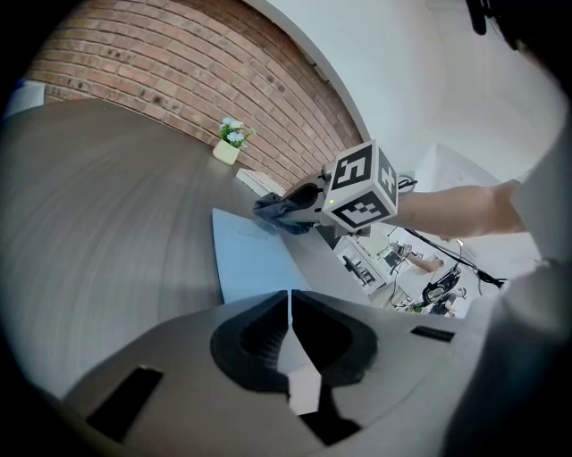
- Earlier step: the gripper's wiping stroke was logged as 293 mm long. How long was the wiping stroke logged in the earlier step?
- 293 mm
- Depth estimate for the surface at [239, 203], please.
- Around 34 centimeters.
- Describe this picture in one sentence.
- A wide-angle view from a gripper shows a grey tabletop with a light blue sheet on it, where another gripper with a marker cube holds a dark blue cloth near a brick wall.
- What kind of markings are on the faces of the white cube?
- Black and white square marker patterns
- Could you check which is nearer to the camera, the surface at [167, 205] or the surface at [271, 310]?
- The surface at [271, 310].
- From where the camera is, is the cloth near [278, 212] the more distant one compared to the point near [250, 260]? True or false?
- True.
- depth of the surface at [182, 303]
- Around 10 centimeters.
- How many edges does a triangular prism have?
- A triangular prism has nine edges.
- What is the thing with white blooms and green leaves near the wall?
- A small potted plant
